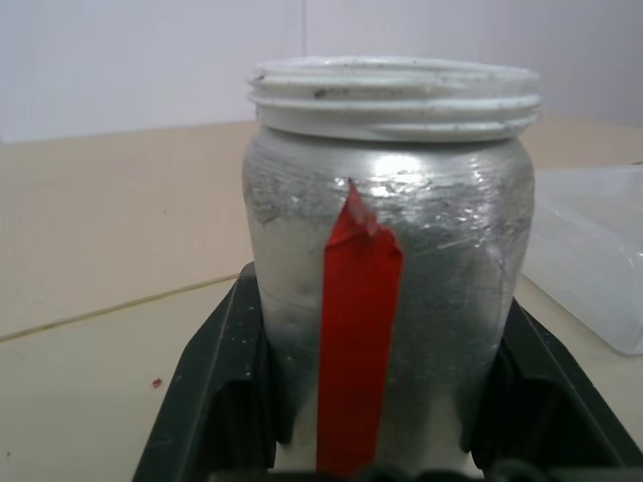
**Question:** Say the depth of the surface at column 430, row 422.
**Answer:** 6.2 centimeters, roughly.

**Question:** Has the surface at column 449, row 451 got more than 3 centimeters of space between it and the camera?
**Answer:** Yep

**Question:** Give me the depth of the surface at column 265, row 438.
**Answer:** Looks like 6.4 centimeters.

**Question:** How far from the camera would you say the surface at column 294, row 466 is?
**Answer:** Approximately 7.2 centimeters.

**Question:** How far is the surface at column 14, row 363 away from the surface at column 294, row 466?
**Answer:** That's roughly 13.7 centimeters.

**Question:** Calculate the distance from the surface at column 325, row 22 to the surface at column 265, row 438.
**Answer:** The distance is about 60.2 centimeters.

**Question:** Depth of the surface at column 14, row 363 from the viewer?
**Answer:** I'd estimate 15.0 centimeters.

